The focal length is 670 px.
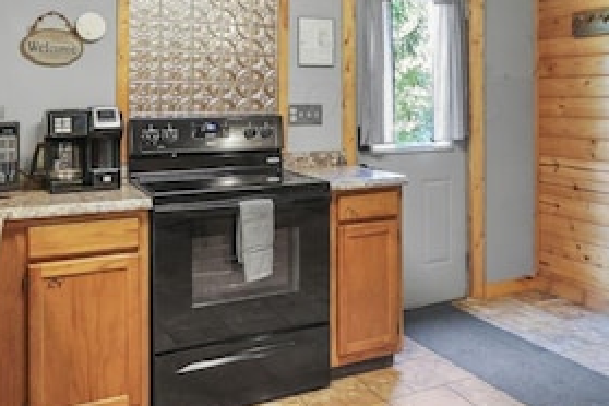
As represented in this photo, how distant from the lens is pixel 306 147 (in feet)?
12.0

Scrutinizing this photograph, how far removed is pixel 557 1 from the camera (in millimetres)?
4012

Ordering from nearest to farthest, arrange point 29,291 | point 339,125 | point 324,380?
1. point 29,291
2. point 324,380
3. point 339,125

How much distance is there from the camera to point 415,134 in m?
4.05

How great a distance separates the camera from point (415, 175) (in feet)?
13.2

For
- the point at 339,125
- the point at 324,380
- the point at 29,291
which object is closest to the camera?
the point at 29,291

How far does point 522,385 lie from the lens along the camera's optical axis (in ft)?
10.0

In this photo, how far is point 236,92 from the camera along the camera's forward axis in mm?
3463

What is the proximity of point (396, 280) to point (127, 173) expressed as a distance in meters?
1.35

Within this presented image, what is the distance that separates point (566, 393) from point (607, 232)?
126 cm

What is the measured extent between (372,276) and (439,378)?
0.55 m

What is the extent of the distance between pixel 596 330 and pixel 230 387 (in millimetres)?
2037

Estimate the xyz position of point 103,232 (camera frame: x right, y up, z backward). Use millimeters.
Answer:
(-751, -95, -2653)

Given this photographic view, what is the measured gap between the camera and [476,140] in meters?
4.11

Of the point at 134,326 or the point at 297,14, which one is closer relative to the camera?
the point at 134,326

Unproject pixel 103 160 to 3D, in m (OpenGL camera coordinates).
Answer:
(-0.87, 0.20, -3.00)

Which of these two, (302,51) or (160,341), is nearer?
(160,341)

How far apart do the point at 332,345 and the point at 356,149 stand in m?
1.19

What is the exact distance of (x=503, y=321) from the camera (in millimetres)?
3845

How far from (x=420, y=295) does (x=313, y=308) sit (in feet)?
4.17

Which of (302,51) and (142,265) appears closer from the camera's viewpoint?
(142,265)

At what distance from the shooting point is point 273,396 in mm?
3014

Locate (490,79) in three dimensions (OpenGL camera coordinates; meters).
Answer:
(1.19, 0.79, -4.12)
